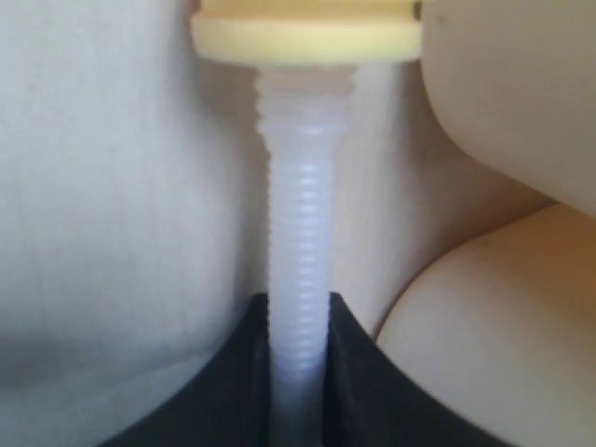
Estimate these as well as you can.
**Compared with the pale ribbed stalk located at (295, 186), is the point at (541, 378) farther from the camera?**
Yes.

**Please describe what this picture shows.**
The picture is a close-up of a pale, ribbed, rod-like piece extending down from a yellow rounded part, with dark gripper-like parts around its lower end and smooth cream-coloured rounded objects to the right.

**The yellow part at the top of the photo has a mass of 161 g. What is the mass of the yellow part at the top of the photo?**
161 g

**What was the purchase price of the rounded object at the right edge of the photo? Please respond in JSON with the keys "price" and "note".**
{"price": null, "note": "The price cannot be determined from the photo."}

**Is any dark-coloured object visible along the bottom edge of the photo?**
Yes, dark parts are visible along the bottom edge.

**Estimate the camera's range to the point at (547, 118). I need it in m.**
~0.090 m.

